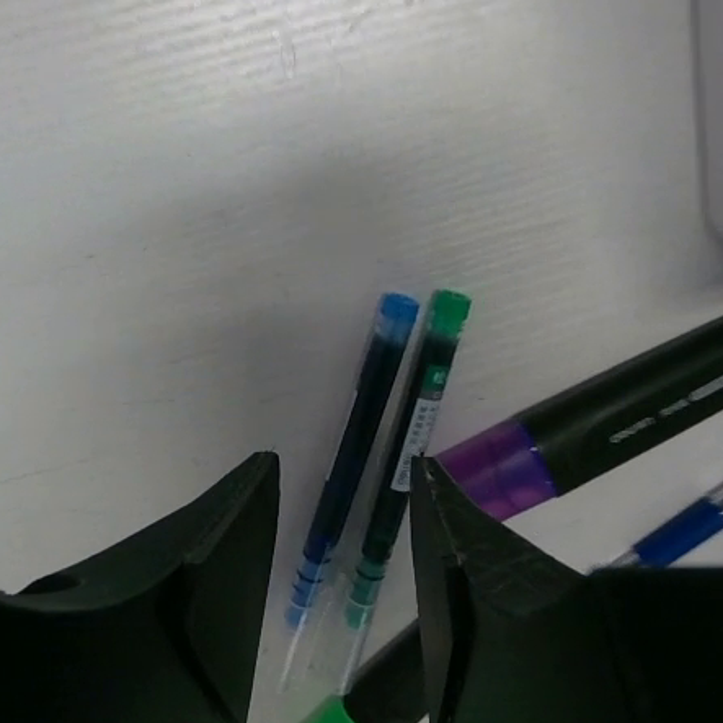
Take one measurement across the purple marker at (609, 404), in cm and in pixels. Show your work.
Actual size ≈ 2.6 cm
Opposite edges: (595, 376), (635, 456)
Size in the image = sqrt((635 - 595)^2 + (456 - 376)^2) = 89 px
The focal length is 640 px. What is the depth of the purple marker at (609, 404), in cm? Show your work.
Distance from the camera = focal length * actual size / size in the image = 640 * 2.6 / 89 = 18.7 cm
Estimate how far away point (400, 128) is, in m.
0.15
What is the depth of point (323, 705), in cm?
23.3
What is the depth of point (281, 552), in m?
0.20
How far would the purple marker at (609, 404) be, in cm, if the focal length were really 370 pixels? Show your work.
Distance from the camera = focal length * actual size / size in the image = 370 * 2.6 / 89 = 10.8 cm
